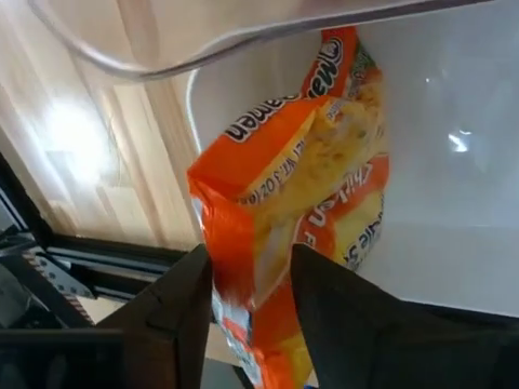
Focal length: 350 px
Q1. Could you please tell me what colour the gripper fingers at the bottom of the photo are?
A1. Black

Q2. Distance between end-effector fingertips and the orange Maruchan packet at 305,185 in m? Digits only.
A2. 0.028

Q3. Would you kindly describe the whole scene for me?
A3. Dark gripper fingers are positioned at a crumpled orange and yellow Maruchan packet, which lies partly over a smooth white surface with a rounded corner. A light wooden surface with a bright reflection is on the left, along with some black frame-like parts. A clear, curved edge crosses the top of the view.

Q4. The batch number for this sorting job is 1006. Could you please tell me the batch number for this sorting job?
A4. 1006

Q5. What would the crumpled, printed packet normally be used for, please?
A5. Packaging food

